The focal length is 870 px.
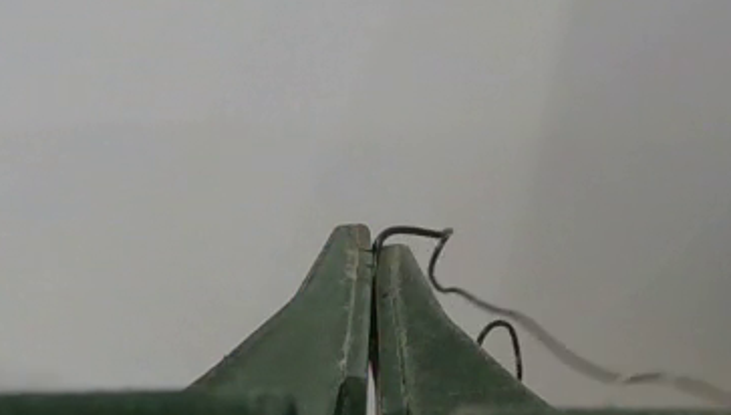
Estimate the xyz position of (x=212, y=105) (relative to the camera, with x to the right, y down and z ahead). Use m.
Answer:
(-0.121, -0.081, 0.689)

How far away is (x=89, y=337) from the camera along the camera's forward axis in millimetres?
695

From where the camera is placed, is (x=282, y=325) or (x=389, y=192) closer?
(x=282, y=325)

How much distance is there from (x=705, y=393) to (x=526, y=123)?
36.8cm

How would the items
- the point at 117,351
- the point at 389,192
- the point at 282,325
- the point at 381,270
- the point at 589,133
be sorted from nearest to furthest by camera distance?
the point at 282,325
the point at 381,270
the point at 117,351
the point at 389,192
the point at 589,133

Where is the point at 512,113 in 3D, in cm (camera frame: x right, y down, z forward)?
(13.3, -8.5, 78.0)

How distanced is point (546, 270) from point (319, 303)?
0.737m

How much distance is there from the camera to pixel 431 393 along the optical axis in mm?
83

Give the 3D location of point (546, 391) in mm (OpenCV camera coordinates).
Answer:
(175, 177, 851)

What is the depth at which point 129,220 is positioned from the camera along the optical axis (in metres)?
0.687

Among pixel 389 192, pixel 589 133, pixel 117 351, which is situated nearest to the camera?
pixel 117 351

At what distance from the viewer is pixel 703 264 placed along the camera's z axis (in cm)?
88.6

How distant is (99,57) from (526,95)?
369 mm

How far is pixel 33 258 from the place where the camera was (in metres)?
0.670

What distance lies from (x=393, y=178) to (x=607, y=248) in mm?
237

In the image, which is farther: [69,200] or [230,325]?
[230,325]

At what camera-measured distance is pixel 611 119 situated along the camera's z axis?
2.675 ft

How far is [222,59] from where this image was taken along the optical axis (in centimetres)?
68.4

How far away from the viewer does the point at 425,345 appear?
0.097m

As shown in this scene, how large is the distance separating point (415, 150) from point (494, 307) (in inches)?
6.73

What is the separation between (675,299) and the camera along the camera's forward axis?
882mm

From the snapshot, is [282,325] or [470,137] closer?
[282,325]

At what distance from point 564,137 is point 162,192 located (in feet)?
1.202
